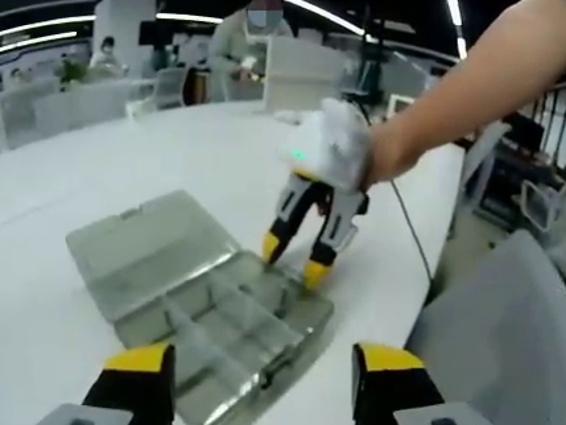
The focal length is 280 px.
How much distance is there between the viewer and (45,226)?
0.34 meters

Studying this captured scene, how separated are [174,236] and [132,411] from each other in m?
0.26

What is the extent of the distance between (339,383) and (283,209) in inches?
7.80

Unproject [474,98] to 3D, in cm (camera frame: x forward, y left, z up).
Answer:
(22.8, -20.5, 12.2)

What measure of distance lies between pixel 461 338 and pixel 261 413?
0.21m

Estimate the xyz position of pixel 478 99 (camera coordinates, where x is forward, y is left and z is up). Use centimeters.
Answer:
(22.6, -20.9, 12.1)

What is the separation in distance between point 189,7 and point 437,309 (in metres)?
4.99

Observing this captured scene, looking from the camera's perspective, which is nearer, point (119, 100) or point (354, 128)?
point (354, 128)

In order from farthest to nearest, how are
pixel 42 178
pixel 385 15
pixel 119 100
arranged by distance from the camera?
pixel 385 15, pixel 119 100, pixel 42 178

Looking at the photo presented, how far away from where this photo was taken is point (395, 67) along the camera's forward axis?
4.11m

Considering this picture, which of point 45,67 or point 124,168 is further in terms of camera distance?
point 45,67

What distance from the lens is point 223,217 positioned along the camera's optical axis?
439 mm

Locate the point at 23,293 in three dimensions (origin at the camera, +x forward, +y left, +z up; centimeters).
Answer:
(22.3, 32.0, -9.7)

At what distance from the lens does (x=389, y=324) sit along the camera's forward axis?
29.2 centimetres

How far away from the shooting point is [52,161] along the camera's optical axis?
22.62 inches

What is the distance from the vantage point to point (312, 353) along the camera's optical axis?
25.1cm

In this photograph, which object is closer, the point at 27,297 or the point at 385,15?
the point at 27,297

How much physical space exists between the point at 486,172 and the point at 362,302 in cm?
301.0

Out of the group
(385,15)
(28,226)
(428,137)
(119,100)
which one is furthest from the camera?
(385,15)

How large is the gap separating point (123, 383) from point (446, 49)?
5441 mm

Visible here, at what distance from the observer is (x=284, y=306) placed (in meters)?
0.28

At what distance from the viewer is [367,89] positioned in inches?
75.68

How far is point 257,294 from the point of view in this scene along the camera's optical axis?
0.30 m
